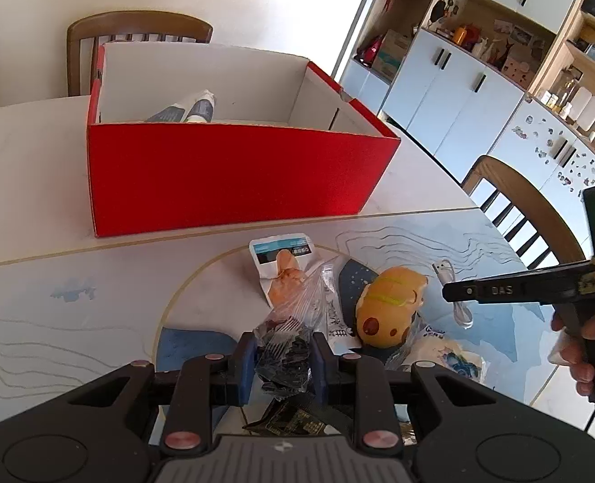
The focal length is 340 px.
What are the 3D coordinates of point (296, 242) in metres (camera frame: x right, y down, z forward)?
(-0.001, 0.001, 0.305)

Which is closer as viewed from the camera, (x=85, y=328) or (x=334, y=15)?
(x=85, y=328)

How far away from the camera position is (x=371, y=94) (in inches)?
105.11

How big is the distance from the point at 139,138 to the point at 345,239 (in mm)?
229

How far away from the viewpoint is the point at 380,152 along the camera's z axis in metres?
0.32

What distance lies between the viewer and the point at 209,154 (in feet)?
0.78

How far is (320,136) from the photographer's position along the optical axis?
0.27 m

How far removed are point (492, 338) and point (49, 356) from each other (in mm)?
423

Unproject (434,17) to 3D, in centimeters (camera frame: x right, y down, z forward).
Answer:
(107.2, -173.6, 202.4)

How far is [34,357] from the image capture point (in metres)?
0.17

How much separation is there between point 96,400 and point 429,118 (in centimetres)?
257.4

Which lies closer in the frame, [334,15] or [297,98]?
[297,98]

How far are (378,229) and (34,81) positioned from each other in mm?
1118

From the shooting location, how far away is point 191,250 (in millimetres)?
278

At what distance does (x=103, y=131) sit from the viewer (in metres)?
0.18

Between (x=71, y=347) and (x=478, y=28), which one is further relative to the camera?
(x=478, y=28)

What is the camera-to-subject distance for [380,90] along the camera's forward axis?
2.57 metres

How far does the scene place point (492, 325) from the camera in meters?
0.34

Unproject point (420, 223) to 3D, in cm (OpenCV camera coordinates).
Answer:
(16.5, -2.5, 43.5)

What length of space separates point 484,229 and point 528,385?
0.28 m

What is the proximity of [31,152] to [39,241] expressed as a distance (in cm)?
15.1

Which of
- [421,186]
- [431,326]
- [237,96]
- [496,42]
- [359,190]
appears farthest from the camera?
[496,42]

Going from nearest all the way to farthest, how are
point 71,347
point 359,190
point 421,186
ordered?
point 71,347 → point 359,190 → point 421,186
